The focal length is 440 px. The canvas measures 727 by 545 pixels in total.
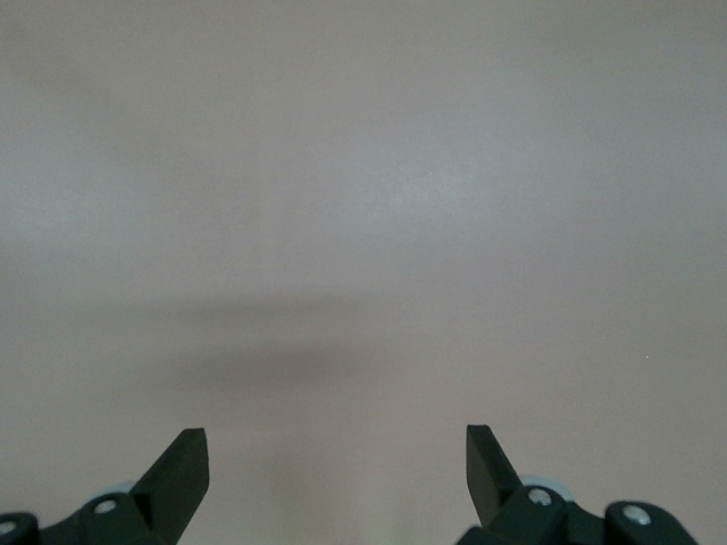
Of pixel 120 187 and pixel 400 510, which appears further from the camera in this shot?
pixel 400 510

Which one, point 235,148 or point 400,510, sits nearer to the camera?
point 235,148

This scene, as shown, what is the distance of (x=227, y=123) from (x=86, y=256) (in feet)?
0.92

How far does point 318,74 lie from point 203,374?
0.46m

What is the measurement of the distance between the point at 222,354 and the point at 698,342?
71.1cm

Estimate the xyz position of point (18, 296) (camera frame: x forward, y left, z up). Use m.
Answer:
(0.636, 0.508, -0.033)

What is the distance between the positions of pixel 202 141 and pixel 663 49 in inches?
26.07

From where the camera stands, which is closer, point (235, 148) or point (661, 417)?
point (235, 148)

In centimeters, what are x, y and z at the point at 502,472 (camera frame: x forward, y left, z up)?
(11.6, -3.6, -5.3)

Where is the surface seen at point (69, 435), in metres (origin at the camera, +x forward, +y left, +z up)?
(0.656, 0.447, -0.243)

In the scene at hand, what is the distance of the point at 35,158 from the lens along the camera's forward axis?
2.030 ft

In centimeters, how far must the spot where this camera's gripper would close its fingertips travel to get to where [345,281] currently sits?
47.9

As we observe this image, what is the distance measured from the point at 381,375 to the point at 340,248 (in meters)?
0.20

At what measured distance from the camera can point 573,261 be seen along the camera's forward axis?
2.099 feet

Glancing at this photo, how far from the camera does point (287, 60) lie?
61.0 centimetres

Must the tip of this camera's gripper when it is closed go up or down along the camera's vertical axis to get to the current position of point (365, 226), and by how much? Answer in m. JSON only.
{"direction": "up", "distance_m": 0.128}

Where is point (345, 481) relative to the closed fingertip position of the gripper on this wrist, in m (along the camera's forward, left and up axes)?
(0.505, 0.021, -0.258)

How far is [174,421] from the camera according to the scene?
0.66m

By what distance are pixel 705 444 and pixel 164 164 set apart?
35.89 inches

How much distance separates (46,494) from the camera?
664 mm

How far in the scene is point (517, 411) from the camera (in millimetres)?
661

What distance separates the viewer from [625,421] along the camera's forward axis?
2.177ft

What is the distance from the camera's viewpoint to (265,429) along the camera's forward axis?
0.66 metres

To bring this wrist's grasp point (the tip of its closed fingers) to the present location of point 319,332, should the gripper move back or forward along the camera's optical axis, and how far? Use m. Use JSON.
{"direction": "forward", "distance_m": 0.483}

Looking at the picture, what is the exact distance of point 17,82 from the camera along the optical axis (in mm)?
610
